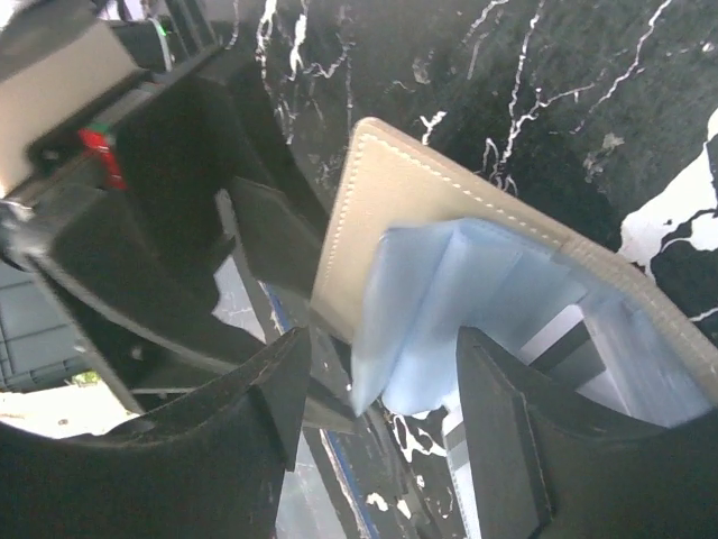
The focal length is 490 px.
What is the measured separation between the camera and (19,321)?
6.766ft

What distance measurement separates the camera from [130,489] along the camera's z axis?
5.0 centimetres

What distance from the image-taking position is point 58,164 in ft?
0.453

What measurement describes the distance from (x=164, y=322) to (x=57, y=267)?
0.033m

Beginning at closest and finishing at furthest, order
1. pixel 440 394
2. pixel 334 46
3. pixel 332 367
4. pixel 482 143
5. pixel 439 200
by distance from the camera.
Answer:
pixel 439 200 < pixel 482 143 < pixel 440 394 < pixel 334 46 < pixel 332 367

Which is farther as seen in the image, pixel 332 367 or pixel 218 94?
pixel 332 367

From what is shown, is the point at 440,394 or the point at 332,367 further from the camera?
the point at 332,367

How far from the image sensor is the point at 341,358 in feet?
0.966

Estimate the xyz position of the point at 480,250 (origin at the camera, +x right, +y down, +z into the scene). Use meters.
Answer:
(0.030, -0.005, 0.120)

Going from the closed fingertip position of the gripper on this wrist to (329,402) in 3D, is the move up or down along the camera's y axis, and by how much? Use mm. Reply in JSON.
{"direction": "down", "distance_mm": 28}

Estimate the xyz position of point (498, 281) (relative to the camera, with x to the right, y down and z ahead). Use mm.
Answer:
(37, 3, 127)

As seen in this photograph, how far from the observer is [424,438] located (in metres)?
0.223

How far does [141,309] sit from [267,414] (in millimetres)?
62

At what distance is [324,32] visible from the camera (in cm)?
20.8

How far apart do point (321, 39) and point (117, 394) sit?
16.3 cm

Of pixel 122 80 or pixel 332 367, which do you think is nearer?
pixel 122 80

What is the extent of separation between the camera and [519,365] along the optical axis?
0.104m

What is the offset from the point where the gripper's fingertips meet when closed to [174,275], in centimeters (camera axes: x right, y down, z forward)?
(-6.7, -1.7, 2.9)

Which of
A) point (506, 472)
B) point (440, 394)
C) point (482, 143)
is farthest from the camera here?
point (440, 394)

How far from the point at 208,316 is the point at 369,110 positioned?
10.1 centimetres

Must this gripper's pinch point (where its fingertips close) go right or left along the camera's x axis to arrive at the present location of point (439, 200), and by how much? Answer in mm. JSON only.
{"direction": "right", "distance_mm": 19}

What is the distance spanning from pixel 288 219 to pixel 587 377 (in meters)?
0.120

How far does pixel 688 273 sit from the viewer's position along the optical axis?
10.2 centimetres

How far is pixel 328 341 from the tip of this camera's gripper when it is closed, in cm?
15.9

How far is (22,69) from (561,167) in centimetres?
13.8

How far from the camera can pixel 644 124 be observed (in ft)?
0.336

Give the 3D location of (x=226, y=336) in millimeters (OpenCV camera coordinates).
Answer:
(-42, 21, 155)
